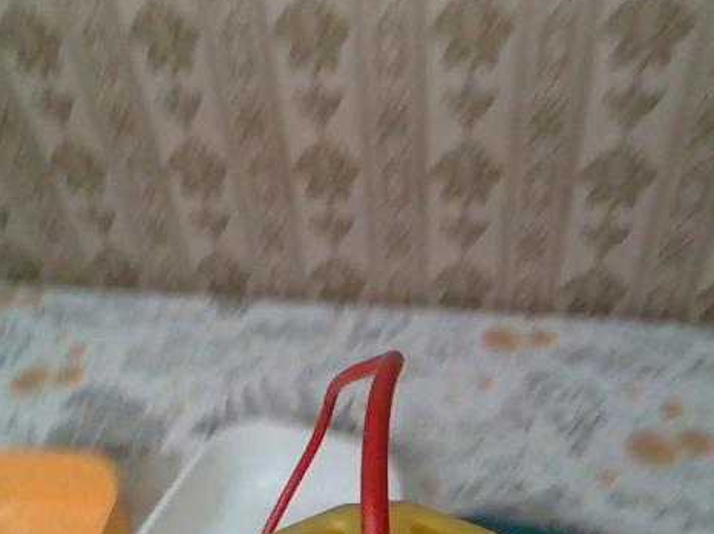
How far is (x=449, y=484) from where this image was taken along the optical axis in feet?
1.59

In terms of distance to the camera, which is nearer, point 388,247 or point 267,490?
point 267,490

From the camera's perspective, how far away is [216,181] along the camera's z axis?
0.65 metres

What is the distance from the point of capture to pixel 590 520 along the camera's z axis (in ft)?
1.47

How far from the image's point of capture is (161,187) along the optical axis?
665 mm

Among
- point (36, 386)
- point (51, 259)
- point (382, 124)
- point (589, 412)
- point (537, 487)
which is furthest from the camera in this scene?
point (51, 259)

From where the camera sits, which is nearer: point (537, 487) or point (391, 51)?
point (537, 487)

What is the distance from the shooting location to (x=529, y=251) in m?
0.63

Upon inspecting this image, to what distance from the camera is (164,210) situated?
26.86 inches

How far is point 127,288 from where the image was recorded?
0.76 m

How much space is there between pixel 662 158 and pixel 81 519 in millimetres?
594

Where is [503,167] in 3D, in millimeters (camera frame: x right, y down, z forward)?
(141, -95, 580)

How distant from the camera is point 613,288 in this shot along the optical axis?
63.4cm

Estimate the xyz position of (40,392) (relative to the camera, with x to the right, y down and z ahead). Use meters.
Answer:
(-0.325, 0.129, 0.609)

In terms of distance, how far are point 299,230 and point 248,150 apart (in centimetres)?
10.1

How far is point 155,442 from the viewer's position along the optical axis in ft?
1.79

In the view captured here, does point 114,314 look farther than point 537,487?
Yes

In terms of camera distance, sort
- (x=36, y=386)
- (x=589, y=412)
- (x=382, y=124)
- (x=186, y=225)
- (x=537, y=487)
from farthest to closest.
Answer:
1. (x=186, y=225)
2. (x=36, y=386)
3. (x=382, y=124)
4. (x=589, y=412)
5. (x=537, y=487)

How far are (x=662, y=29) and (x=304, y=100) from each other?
313 millimetres

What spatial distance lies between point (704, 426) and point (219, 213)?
52.6cm

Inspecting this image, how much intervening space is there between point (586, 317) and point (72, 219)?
602mm

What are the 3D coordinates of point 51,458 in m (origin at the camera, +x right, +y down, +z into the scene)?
(-0.247, 0.155, 0.475)

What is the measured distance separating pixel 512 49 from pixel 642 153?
0.15m
